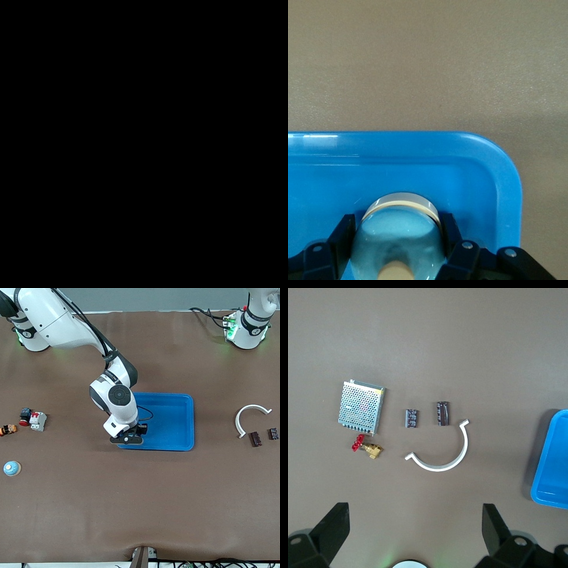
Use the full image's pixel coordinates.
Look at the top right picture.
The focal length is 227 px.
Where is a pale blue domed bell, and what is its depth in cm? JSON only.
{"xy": [398, 239], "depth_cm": 12.5}
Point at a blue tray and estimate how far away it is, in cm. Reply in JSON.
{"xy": [481, 169], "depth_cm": 12.9}
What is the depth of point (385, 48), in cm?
15.0
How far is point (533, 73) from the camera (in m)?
0.15
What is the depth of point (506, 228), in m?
0.12
